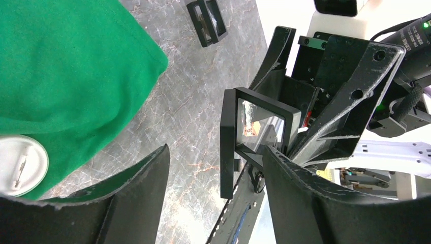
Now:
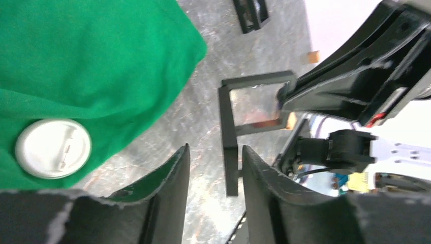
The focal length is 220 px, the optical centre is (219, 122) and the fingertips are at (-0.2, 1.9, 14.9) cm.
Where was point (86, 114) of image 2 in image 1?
[42, 129]
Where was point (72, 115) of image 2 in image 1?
[26, 130]
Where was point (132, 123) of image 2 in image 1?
[94, 137]
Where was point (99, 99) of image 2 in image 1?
[56, 113]
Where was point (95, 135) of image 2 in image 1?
[53, 151]
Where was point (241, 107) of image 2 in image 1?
[206, 116]
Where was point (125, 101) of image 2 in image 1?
[85, 114]
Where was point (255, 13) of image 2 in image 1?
[213, 28]
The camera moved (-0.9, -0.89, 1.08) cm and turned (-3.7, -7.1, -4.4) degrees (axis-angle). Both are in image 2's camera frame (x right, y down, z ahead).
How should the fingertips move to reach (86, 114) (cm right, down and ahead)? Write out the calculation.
Same point in image 1: (42, 129)
Lens distortion: small
Corrected for the turn = (42, 129) rotated by (3.7, 7.1, 4.4) degrees = (83, 103)
Parallax in y = 103 - 114 = -11 px
Pixels from centre = 103 - 122 = -19 px
Depth = (focal length · move down - pixels from centre · move ahead) / parallax = (220 · (-0.89) - (-19) · 1.08) / (-11) = (-195.8 - (-20.52)) / (-11) = -175.28 / (-11) = 15.9 cm
Right of the camera = (x - centre x) · depth / focal length = (86 - 219) · 15.9 / 220 = -9.6 cm
Down from the camera = (y - centre y) · depth / focal length = (114 - 122) · 15.9 / 220 = -0.6 cm
Offset = (right, down, depth) - fingertips = (-9.6, -0.6, 15.9) - (-0.2, 1.9, 14.9) = (-9.4, -2.5, 1.0) cm
If I closed now, would that point be between the fingertips? no
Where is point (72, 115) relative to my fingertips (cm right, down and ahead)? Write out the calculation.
Same point in image 1: (26, 130)
Lens distortion: small
Corrected for the turn = (26, 130) rotated by (3.7, 7.1, 4.4) degrees = (70, 103)
Parallax in y = 103 - 115 = -12 px
Pixels from centre = 103 - 122 = -19 px
Depth = (focal length · move down - pixels from centre · move ahead) / parallax = (220 · (-0.89) - (-19) · 1.08) / (-12) = (-195.8 - (-20.52)) / (-12) = -175.28 / (-12) = 14.6 cm
Right of the camera = (x - centre x) · depth / focal length = (72 - 219) · 14.6 / 220 = -9.8 cm
Down from the camera = (y - centre y) · depth / focal length = (115 - 122) · 14.6 / 220 = -0.5 cm
Offset = (right, down, depth) - fingertips = (-9.8, -0.5, 14.6) - (-0.2, 1.9, 14.9) = (-9.6, -2.4, -0.3) cm
If I closed now, would that point be between the fingertips? no
